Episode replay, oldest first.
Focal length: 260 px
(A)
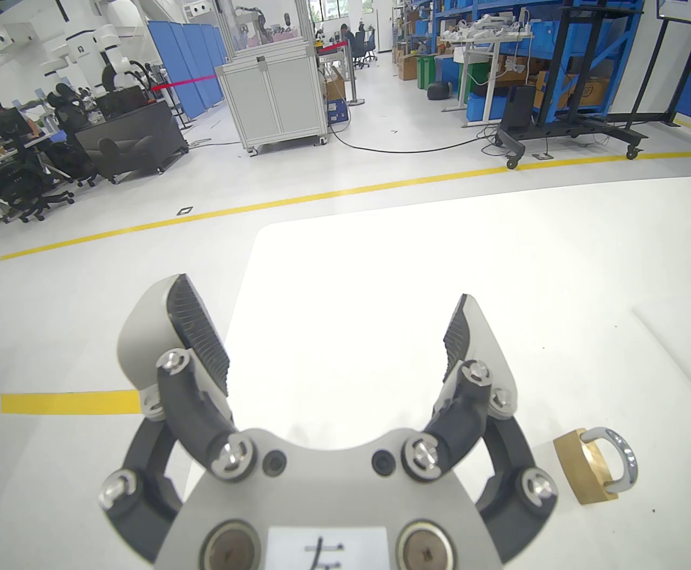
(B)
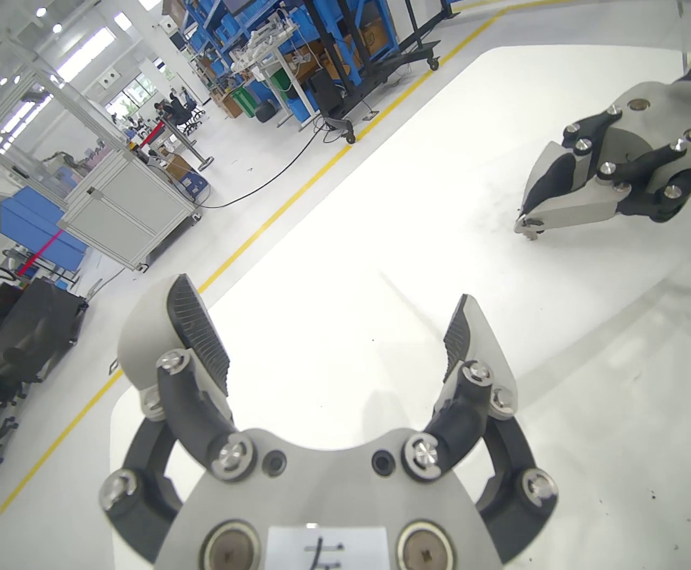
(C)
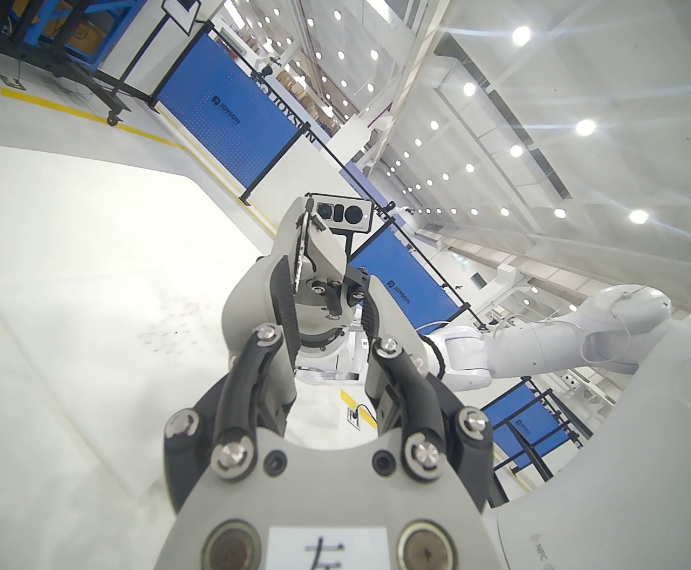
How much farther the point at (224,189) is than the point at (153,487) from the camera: 259 centimetres.
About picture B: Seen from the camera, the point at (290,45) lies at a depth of 224 centimetres.
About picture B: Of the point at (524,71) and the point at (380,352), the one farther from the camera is the point at (524,71).
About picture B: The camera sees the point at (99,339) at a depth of 251 centimetres.
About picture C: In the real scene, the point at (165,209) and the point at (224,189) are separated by 266 centimetres, point to point.
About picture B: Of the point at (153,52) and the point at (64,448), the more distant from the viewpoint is the point at (153,52).
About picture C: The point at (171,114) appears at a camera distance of 272 centimetres.
